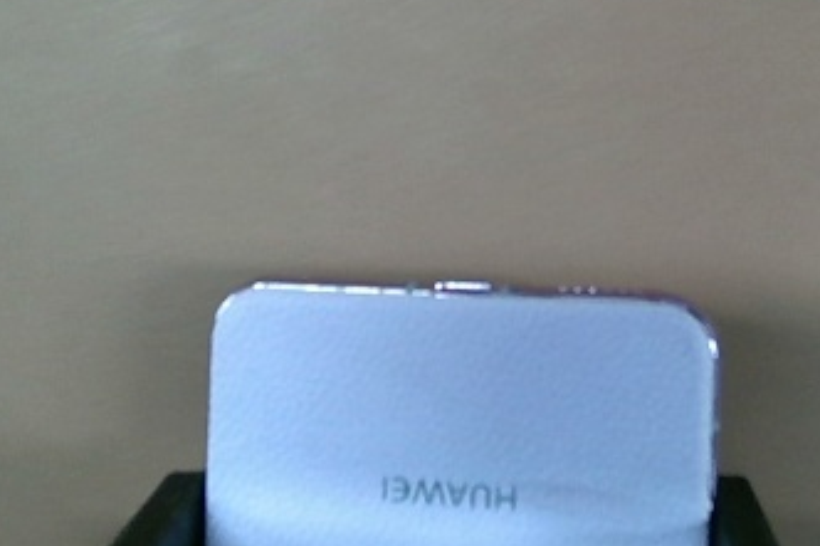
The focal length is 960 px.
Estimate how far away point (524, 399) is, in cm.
13.9
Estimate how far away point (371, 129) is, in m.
0.17
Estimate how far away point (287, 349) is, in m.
0.14
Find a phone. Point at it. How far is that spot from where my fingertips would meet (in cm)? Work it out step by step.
Where the fingertips would meet: at (466, 512), depth ≈ 16.4 cm
Phone: at (460, 470), depth ≈ 13.8 cm
Forward = object depth − fingertip depth = 13.8 − 16.4 = -2.6 cm
Right of the fingertips ≈ 0.1 cm
Down from the fingertips ≈ -1.6 cm
Distance = √(forward² + right² + down²) = √((-2.6)² + 0.1² + (-1.6)²) = 3.1 cm
